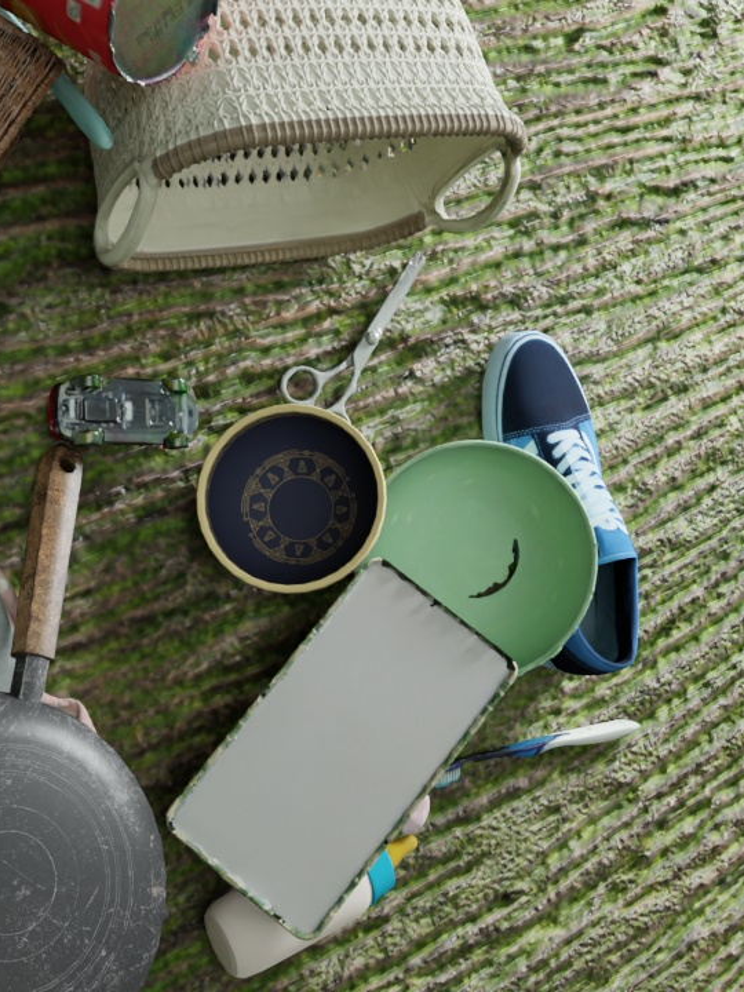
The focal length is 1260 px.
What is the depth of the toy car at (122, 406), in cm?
74.5
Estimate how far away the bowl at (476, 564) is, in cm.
81.4
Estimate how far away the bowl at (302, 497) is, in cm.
77.4
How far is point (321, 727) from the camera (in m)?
0.72
